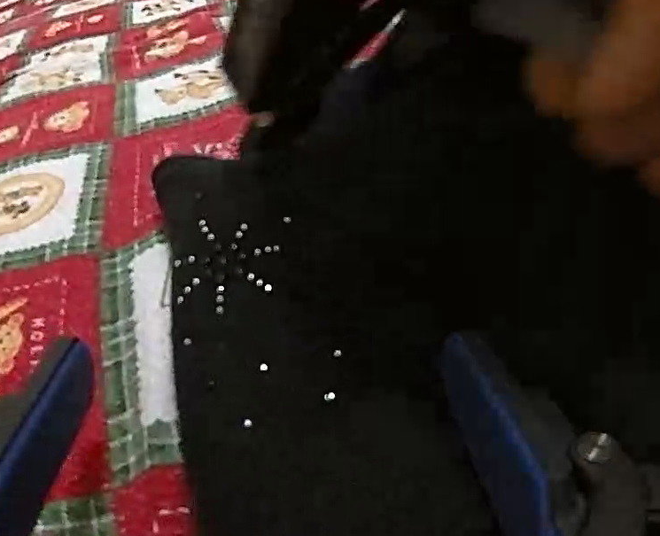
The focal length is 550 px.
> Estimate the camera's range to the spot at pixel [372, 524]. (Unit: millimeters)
Approximately 90mm
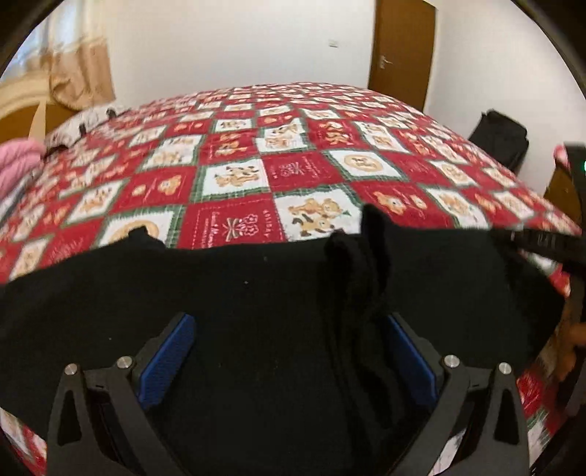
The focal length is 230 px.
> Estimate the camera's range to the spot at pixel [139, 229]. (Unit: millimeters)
Approximately 149mm
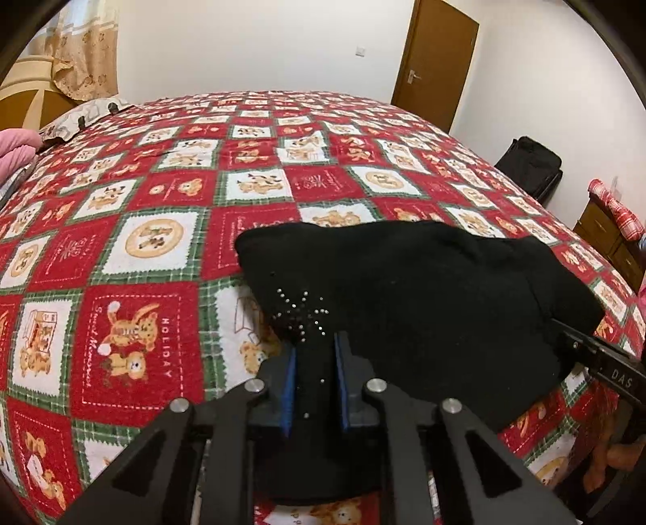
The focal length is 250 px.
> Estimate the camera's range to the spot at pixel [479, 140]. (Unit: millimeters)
Approximately 1958mm
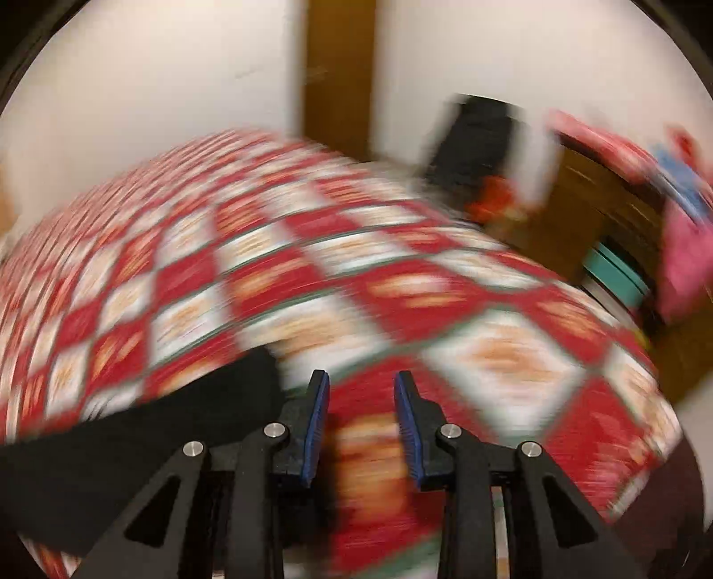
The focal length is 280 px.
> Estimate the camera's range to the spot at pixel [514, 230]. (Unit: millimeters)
Approximately 1271mm
